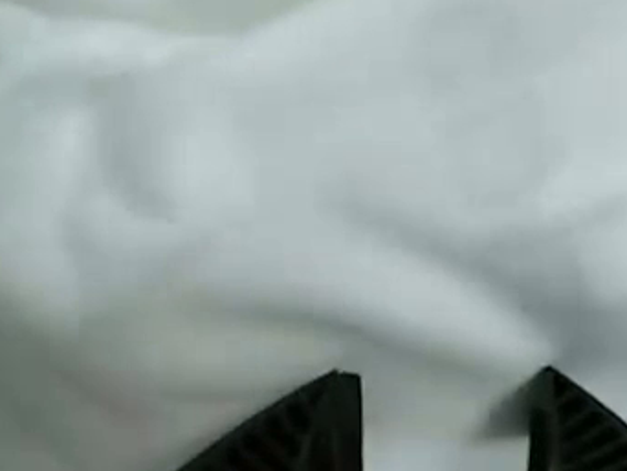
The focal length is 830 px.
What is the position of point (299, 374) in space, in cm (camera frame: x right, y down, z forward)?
(-0.2, 2.2, 13.0)

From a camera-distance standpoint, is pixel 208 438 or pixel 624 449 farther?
pixel 208 438

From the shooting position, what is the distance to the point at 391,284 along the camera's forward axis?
0.123 metres

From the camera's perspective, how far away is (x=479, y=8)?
11.1 centimetres

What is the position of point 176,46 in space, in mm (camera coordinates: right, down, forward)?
(-18, -26, 118)

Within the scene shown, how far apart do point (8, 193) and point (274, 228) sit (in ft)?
0.122

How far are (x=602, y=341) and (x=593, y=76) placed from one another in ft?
0.133

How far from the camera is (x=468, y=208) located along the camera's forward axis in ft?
0.390

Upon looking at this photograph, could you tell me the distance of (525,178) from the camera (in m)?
0.117

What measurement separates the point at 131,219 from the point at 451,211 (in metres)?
0.046

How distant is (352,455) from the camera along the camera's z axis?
125mm

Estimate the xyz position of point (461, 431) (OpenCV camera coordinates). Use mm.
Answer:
(24, 32, 131)

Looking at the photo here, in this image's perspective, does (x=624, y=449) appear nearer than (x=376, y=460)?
Yes

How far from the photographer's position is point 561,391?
119 mm

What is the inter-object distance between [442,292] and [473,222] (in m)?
0.012

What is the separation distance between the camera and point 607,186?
11.6 centimetres

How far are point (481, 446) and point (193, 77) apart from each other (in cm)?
7.2

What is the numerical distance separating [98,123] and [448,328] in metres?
0.059

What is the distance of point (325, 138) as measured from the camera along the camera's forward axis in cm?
11.9

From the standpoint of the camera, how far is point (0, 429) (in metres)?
0.134
